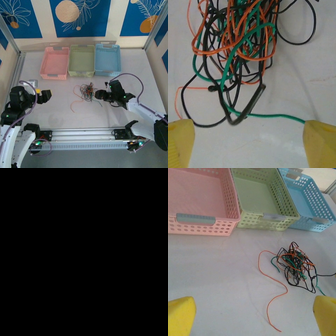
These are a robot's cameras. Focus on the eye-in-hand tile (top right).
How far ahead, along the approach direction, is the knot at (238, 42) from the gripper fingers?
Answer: Approximately 7.2 cm
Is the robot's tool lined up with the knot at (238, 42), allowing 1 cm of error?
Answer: No
